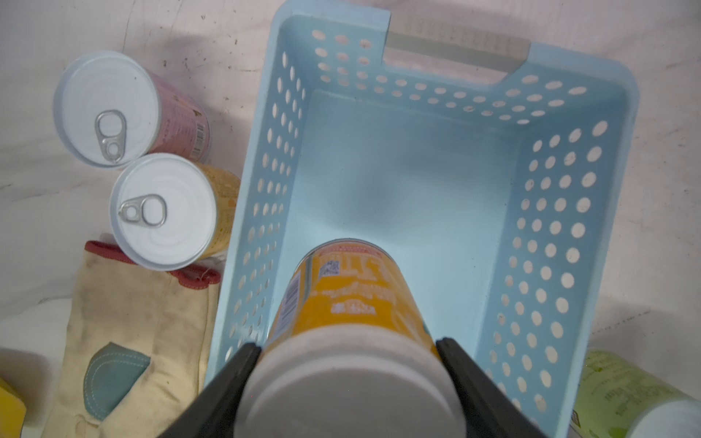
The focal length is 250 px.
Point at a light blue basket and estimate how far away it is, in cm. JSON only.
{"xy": [473, 177], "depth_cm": 21.8}
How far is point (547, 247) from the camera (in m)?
0.169
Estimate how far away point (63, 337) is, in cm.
23.5
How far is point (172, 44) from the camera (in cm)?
22.4
